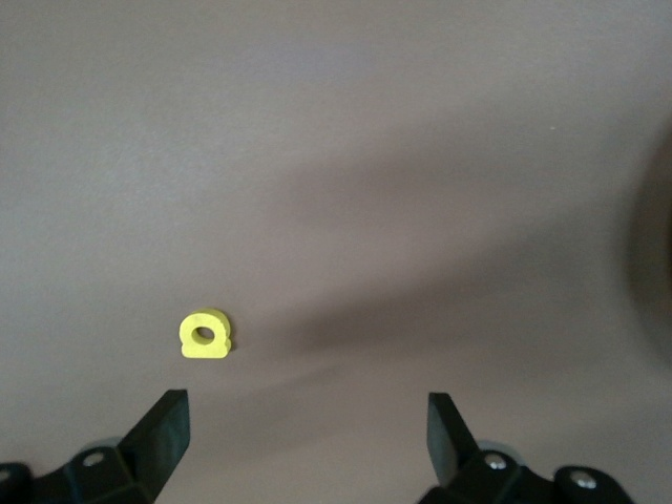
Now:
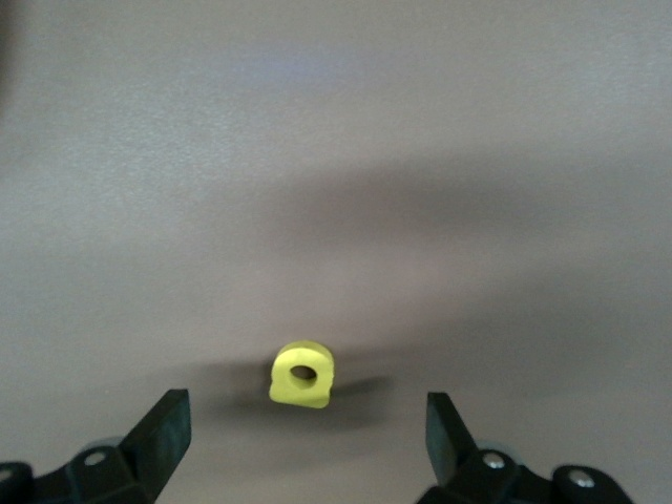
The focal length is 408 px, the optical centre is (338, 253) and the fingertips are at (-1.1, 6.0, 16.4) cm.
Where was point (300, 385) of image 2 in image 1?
[203, 342]
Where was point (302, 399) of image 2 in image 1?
[206, 352]
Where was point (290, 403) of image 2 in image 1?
[197, 357]
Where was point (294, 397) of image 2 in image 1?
[200, 352]
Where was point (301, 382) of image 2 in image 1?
[203, 340]
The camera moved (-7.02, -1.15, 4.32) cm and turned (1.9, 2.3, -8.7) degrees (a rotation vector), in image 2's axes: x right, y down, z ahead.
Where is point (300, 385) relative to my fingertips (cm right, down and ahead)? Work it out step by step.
Match in image 1: (203, 342)
Lens distortion: small
With the camera's turn undone = (203, 342) rotated by (-1.9, -2.3, 8.7) degrees = (170, 334)
Shift in x = 170 - 300 = -130 px
Pixels from centre = 170 - 338 = -168 px
Depth = (focal length · move right - pixels from centre · move ahead) / shift = (408 · (-7.02) - (-168) · 4.32) / (-130) = (-2864.16 - (-725.76)) / (-130) = -2138.4 / (-130) = 16.4 cm
Right of the camera = (x - centre x) · depth / focal length = (300 - 338) · 16.4 / 408 = -1.5 cm
Down from the camera = (y - centre y) · depth / focal length = (385 - 253) · 16.4 / 408 = 5.3 cm
From the fingertips = (right, down, depth) - fingertips = (-1.5, 5.3, 16.4) - (-1.1, 6.0, 16.4) = (-0.4, -0.7, 0.0) cm
Between the fingers? yes
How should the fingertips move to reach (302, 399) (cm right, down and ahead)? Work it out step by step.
Match in image 1: (206, 352)
Lens distortion: small
With the camera's turn undone = (206, 352) rotated by (-1.9, -2.3, 8.7) degrees = (172, 345)
Shift in x = 172 - 302 = -130 px
Pixels from centre = 172 - 338 = -166 px
Depth = (focal length · move right - pixels from centre · move ahead) / shift = (408 · (-7.02) - (-166) · 4.32) / (-130) = (-2864.16 - (-717.12)) / (-130) = -2147.04 / (-130) = 16.5 cm
Right of the camera = (x - centre x) · depth / focal length = (302 - 338) · 16.5 / 408 = -1.5 cm
Down from the camera = (y - centre y) · depth / focal length = (399 - 253) · 16.5 / 408 = 5.9 cm
From the fingertips = (right, down, depth) - fingertips = (-1.5, 5.9, 16.5) - (-1.1, 6.0, 16.4) = (-0.4, -0.1, 0.1) cm
Between the fingers? yes
